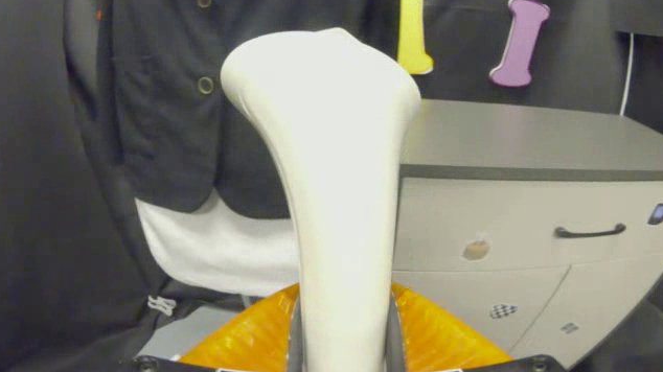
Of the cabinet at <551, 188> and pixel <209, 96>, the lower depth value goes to the cabinet at <551, 188>.
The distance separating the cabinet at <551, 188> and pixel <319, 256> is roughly 31.3 cm.
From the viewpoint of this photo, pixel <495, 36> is 74.6 cm away.
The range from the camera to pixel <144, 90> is 39.2 cm.
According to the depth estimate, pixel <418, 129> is 43.1 cm from the camera.
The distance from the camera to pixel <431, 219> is 35.5 cm.
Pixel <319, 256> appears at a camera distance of 12.7 cm.
